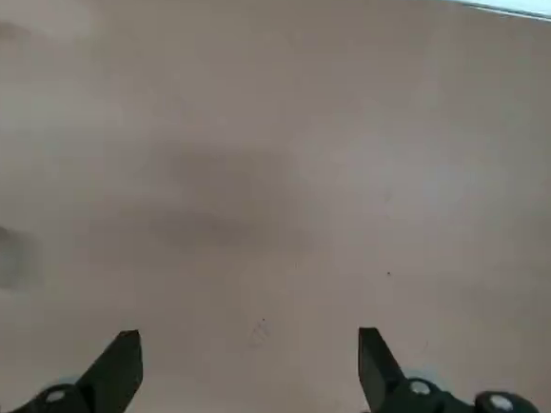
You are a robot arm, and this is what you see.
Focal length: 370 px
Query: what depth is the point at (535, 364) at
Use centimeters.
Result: 42.7
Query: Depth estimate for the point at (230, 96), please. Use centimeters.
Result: 41.7
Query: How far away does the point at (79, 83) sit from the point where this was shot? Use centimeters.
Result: 42.5
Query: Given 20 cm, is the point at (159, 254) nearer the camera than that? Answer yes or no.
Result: No
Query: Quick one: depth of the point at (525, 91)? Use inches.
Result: 15.7
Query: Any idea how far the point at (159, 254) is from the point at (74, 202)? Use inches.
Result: 4.7
